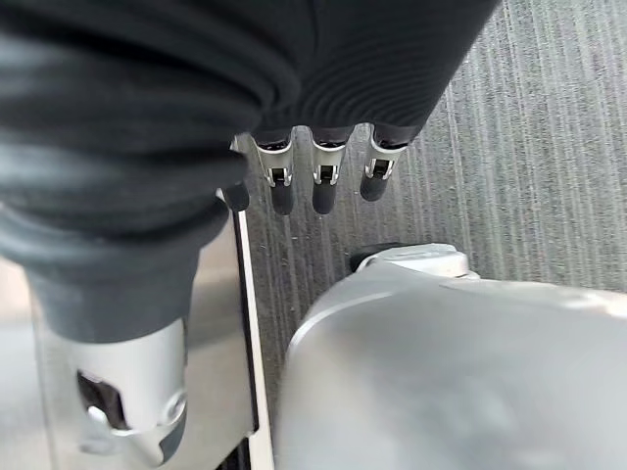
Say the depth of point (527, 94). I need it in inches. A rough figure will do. 22 inches
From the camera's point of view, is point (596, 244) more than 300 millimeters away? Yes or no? yes
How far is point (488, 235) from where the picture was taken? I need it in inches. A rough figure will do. 23 inches
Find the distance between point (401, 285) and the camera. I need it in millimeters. 156 millimeters
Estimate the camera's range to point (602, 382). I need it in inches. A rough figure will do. 4 inches
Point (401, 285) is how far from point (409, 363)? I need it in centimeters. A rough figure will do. 5 centimeters
